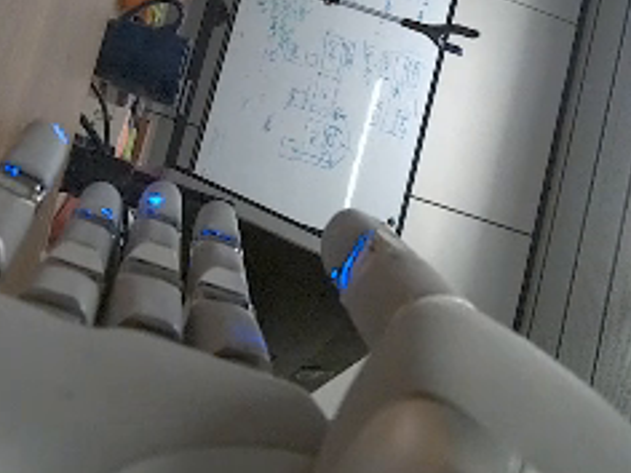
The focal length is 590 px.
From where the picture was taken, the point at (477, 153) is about 2.4 m away.
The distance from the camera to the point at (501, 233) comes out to 2.5 m.
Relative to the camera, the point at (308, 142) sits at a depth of 2.0 m.
